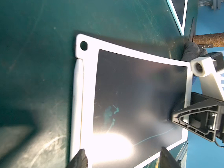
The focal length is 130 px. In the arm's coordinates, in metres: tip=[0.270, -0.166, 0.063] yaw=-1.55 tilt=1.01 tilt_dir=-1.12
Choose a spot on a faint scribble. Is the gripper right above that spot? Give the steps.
Faint scribble: pixel (151, 136)
Spot straight below the gripper: (81, 130)
Error right in the image ≈ 0.126 m
Error up in the image ≈ -0.061 m
Image right, in the arm's axes = (cos(yaw), sin(yaw)) = (cos(-1.55), sin(-1.55)) = (0.021, -1.000)
Image up, in the arm's axes = (-sin(yaw), cos(yaw)) = (1.000, 0.021)
Move = error right × image right + error up × image up = 0.126 × (0.021, -1.000) + (-0.061) × (1.000, 0.021) = (-0.058, -0.127) m
Target = tip + move = (0.270, -0.166) + (-0.058, -0.127) = (0.212, -0.293) m
Length of the move = √((-0.058)² + (-0.127)²) = 0.140 m
Lined up (within 0.02 m)? 0.140 ≥ 0.02, so no
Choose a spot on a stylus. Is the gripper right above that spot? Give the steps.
Stylus: pixel (77, 89)
Spot straight below the gripper: (81, 130)
Error right in the image ≈ -0.001 m
Error up in the image ≈ 0.036 m
Image right, in the arm's axes = (cos(yaw), sin(yaw)) = (cos(-1.55), sin(-1.55)) = (0.021, -1.000)
Image up, in the arm's axes = (-sin(yaw), cos(yaw)) = (1.000, 0.021)
Move = error right × image right + error up × image up = -0.001 × (0.021, -1.000) + 0.036 × (1.000, 0.021) = (0.036, 0.002) m
Target = tip + move = (0.270, -0.166) + (0.036, 0.002) = (0.306, -0.164) m
Length of the move = √(0.036² + 0.002²) = 0.036 m
Lined up (within 0.02 m)? 0.036 ≥ 0.02, so no
